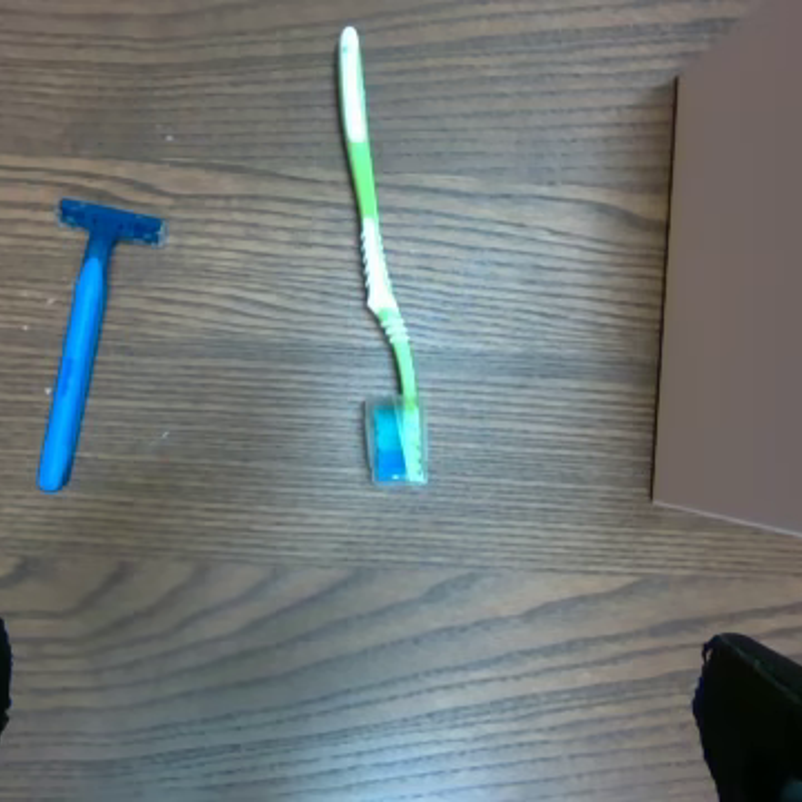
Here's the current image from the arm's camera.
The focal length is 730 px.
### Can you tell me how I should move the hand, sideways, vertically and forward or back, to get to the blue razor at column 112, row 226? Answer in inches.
Left by 3.6 in; up by 0.4 in; forward by 8.3 in.

